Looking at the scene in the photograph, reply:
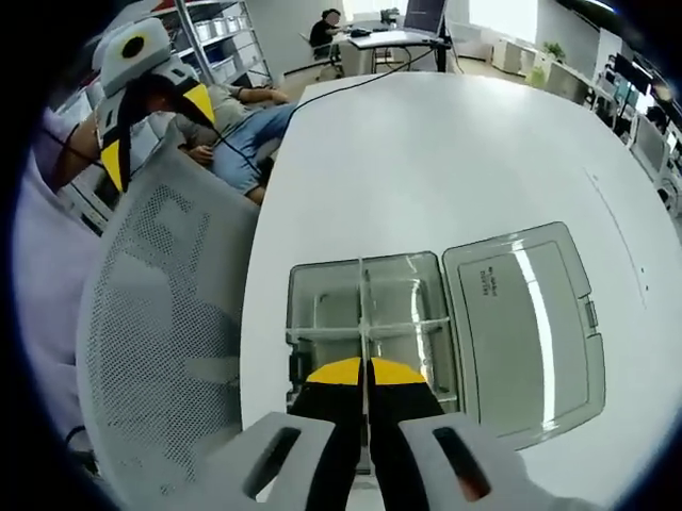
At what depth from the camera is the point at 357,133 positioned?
0.33m

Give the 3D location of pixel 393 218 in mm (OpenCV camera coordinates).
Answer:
(39, -43, 241)

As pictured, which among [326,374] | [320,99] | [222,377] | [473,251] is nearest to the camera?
[326,374]

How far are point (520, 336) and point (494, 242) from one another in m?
0.08

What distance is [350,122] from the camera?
354mm

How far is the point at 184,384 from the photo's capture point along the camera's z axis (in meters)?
0.16

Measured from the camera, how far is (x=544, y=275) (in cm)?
12.8

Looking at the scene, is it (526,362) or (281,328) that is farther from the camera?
(281,328)

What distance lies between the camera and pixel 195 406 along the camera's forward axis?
154 millimetres

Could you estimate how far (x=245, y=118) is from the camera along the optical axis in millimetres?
852

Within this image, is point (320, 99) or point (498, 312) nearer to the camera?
point (498, 312)

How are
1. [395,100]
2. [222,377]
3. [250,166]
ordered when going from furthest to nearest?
[250,166] → [395,100] → [222,377]

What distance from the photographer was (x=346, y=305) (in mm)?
203

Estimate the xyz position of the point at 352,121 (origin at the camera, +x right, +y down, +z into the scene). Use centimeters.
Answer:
(-1.1, -24.9, 35.5)

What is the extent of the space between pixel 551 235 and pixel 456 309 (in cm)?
10.4

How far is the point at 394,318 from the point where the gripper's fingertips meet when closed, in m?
0.07

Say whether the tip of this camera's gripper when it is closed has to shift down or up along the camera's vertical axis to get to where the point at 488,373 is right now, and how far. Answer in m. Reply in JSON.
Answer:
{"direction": "down", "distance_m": 0.023}

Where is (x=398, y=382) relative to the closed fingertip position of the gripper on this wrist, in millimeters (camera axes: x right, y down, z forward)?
(6, -2, -44)

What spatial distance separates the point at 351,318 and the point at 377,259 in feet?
0.20

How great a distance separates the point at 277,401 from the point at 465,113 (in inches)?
21.14

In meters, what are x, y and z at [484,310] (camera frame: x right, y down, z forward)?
(0.091, 0.037, 0.141)

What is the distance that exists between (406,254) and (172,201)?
0.27 m

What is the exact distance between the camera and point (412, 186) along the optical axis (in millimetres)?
259

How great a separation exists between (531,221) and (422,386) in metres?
0.25

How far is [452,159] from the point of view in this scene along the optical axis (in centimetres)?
27.6

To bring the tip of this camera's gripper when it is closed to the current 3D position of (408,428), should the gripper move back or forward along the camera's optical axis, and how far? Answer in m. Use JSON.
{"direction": "back", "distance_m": 0.074}

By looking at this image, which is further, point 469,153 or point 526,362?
point 469,153
